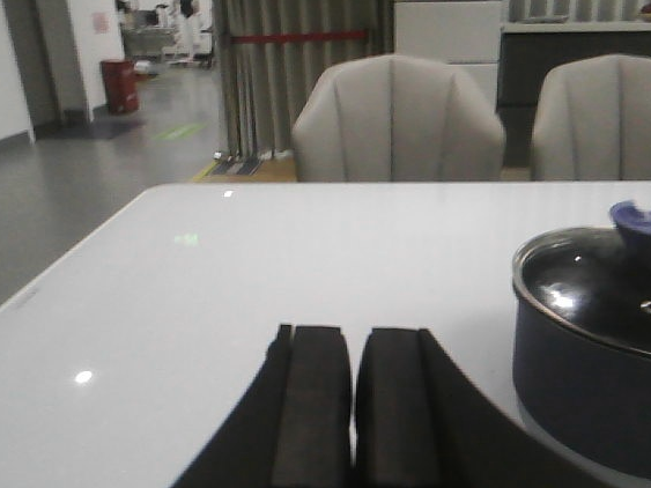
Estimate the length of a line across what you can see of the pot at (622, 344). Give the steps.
Actual size ≈ 16.1 cm
Opposite edges: (621, 202), (621, 471)
Size in pixels = 471 - 202 = 269 px
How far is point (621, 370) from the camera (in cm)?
30.8
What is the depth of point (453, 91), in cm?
133.0
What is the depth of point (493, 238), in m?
0.693
